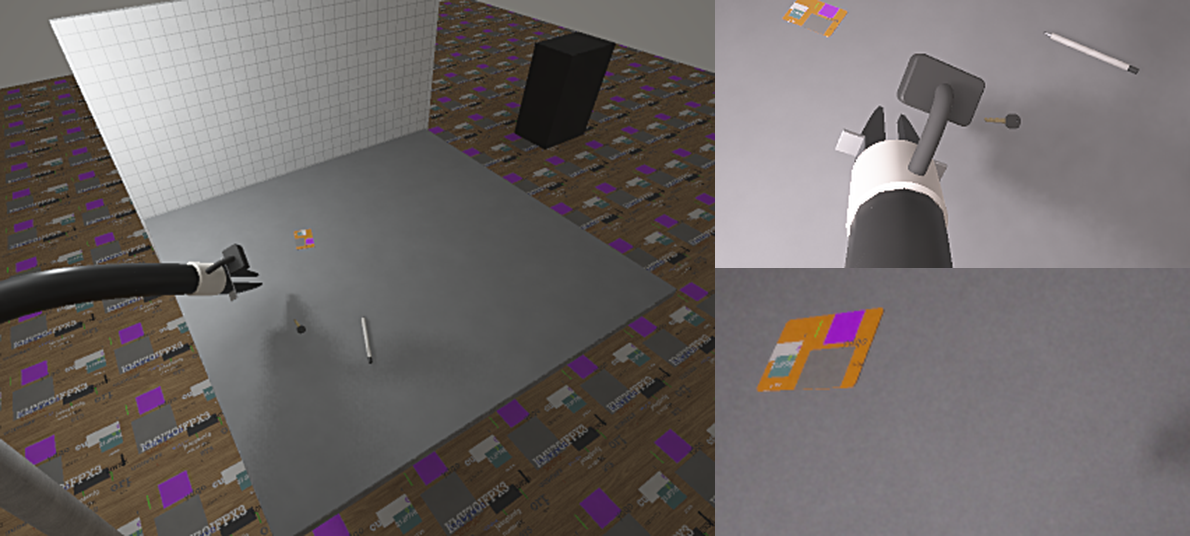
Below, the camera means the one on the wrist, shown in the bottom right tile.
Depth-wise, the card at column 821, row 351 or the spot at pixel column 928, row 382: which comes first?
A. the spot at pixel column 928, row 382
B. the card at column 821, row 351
A
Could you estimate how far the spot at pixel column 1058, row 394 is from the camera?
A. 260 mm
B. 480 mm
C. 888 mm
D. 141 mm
A
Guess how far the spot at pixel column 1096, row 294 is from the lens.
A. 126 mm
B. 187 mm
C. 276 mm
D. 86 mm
C
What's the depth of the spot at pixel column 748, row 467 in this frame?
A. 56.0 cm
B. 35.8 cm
B
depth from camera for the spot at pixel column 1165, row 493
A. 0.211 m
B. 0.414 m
A
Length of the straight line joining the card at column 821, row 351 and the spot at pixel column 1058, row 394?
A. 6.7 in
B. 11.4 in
A
